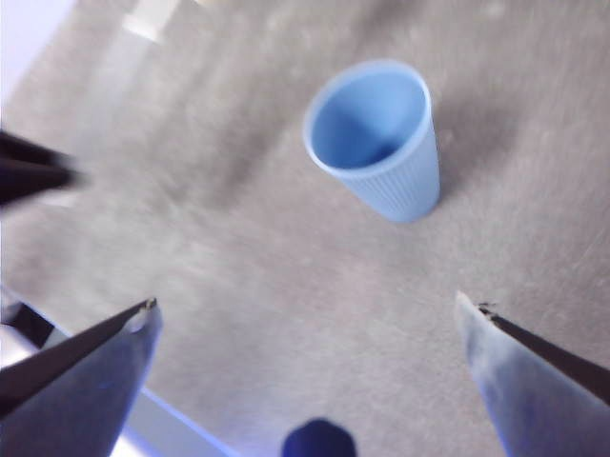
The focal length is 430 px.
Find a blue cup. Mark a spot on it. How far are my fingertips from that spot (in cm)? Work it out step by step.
Where the fingertips would meet: pixel (312, 310), depth: about 13.4 cm
Blue cup: pixel (369, 130), depth: about 32.8 cm
Forward = object depth - fingertip depth = 32.8 - 13.4 = 19.4 cm
Right of the fingertips: about 4.3 cm
Down from the fingertips: about -10.0 cm
Distance = sqrt(forward^2 + right^2 + down^2) = sqrt(19.4^2 + 4.3^2 + (-10.0)^2) = 22.2 cm
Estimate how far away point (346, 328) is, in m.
0.332
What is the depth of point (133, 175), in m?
0.517
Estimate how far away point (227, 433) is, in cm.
33.9
